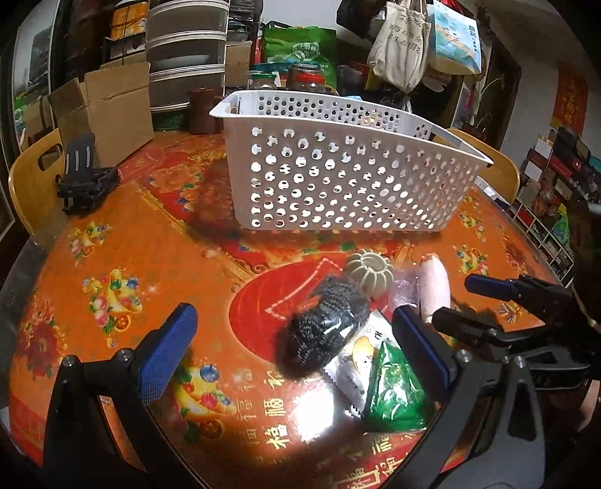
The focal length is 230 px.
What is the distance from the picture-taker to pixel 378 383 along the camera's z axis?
120 mm

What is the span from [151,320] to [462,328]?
22.7 cm

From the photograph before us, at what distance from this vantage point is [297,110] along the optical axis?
1.044 feet

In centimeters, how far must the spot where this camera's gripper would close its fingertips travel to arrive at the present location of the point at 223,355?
7.0

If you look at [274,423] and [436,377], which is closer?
[436,377]

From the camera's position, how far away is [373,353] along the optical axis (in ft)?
0.46

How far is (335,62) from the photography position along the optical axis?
92.8 cm

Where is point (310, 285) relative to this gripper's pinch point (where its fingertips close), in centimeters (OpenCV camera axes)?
(1.4, 0.6, 6.7)

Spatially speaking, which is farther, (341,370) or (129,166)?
(129,166)

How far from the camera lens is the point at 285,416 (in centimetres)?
11.4

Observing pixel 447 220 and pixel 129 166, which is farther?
pixel 129 166

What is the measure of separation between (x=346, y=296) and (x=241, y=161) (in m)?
0.12

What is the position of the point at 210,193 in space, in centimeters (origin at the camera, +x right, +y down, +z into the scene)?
(-11.1, -5.8, 28.7)

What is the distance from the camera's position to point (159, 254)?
201 millimetres

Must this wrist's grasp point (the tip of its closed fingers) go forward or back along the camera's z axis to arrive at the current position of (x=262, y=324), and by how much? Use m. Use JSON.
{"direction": "forward", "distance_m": 0.034}

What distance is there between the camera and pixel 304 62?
86.6 centimetres

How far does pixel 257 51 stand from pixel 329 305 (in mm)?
1246

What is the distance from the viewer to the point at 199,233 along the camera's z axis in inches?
9.04

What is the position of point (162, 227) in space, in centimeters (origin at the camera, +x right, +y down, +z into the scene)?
(-14.8, -1.2, 23.0)

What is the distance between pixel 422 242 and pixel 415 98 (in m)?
0.95

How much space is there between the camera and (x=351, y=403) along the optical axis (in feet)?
0.39

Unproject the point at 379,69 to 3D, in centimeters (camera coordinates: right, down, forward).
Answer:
(35.0, -69.0, 70.8)

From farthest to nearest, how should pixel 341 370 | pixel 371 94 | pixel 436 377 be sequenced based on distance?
pixel 371 94
pixel 341 370
pixel 436 377

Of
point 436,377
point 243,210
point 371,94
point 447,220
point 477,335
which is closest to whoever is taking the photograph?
point 436,377

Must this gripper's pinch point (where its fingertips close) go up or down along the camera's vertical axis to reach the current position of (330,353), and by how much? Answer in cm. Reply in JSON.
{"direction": "down", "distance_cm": 3.3}

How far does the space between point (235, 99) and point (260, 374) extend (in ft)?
0.89

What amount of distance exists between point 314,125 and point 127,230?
233mm
